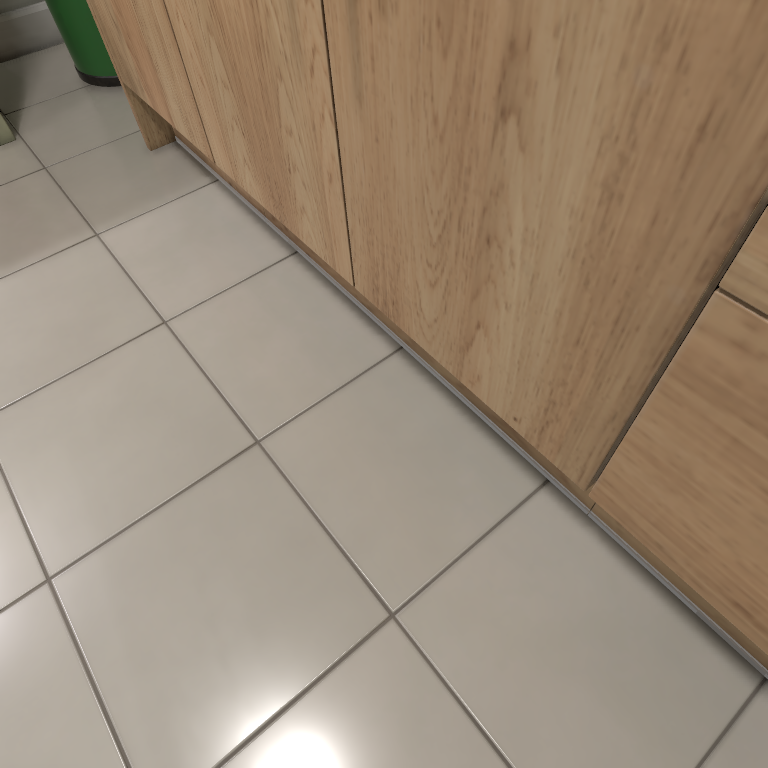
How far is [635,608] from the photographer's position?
0.635 metres

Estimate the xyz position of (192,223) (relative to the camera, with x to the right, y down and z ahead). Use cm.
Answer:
(-37.7, -31.6, 108.2)

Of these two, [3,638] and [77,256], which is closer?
[3,638]

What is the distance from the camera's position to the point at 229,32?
0.634 metres

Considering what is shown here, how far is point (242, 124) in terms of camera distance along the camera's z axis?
29.40 inches

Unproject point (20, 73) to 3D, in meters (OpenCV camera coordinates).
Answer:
(-0.984, -0.841, 1.490)

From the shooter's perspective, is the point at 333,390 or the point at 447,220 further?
the point at 333,390

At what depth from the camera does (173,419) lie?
0.813 meters

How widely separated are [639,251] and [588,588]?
1.475ft

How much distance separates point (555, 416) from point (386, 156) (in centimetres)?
29.4

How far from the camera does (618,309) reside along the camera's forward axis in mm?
392

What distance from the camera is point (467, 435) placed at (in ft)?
2.553

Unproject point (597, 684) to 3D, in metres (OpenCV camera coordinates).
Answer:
(0.230, 0.323, 0.592)

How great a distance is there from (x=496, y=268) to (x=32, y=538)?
26.56 inches

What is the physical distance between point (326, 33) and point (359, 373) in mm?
465

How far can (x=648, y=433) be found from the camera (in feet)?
1.431

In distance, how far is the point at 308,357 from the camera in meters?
0.873

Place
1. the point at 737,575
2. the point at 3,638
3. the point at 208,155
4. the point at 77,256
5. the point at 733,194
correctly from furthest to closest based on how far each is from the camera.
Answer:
1. the point at 77,256
2. the point at 208,155
3. the point at 3,638
4. the point at 737,575
5. the point at 733,194

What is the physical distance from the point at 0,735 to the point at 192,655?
20.6cm

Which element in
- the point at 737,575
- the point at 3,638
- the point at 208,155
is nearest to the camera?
the point at 737,575

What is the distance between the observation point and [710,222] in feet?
0.999

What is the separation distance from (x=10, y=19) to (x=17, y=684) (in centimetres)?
169.7
